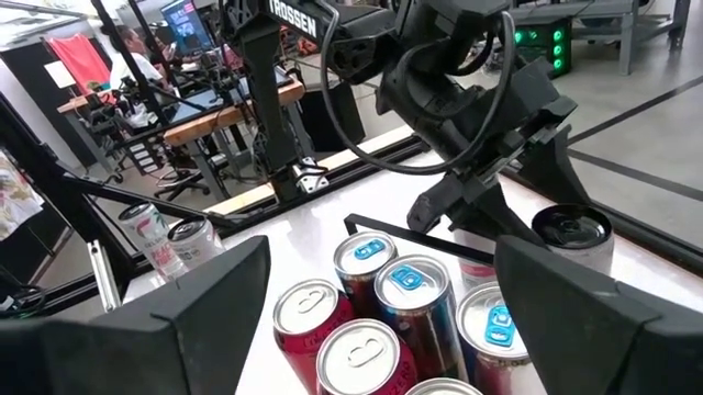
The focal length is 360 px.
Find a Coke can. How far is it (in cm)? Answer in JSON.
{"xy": [313, 308], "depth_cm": 26.8}
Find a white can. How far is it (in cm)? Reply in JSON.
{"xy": [143, 221], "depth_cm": 58.2}
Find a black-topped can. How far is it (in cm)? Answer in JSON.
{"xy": [572, 226], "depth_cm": 27.8}
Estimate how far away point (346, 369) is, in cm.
21.7
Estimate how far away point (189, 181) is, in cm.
308.6
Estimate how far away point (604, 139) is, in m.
2.130
